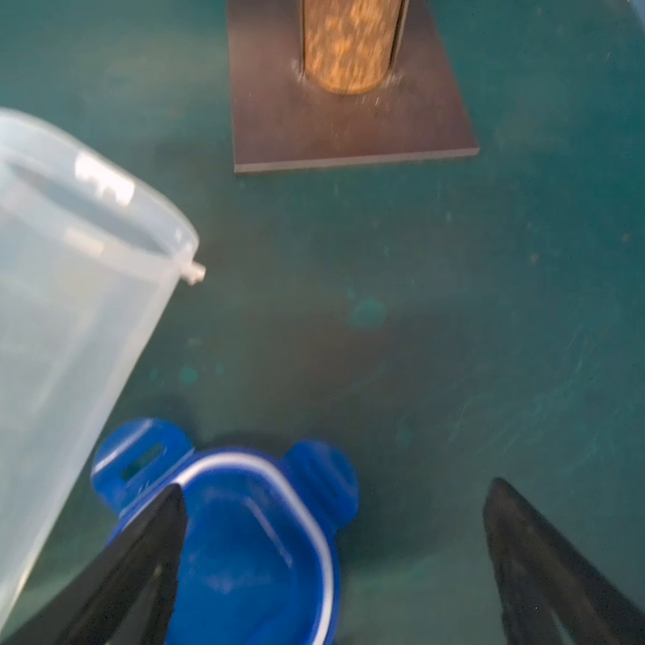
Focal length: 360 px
Check whether the blue lid seen at (x=267, y=509) sits less than 0.11 meters away from the jaw tips.
Answer: Yes
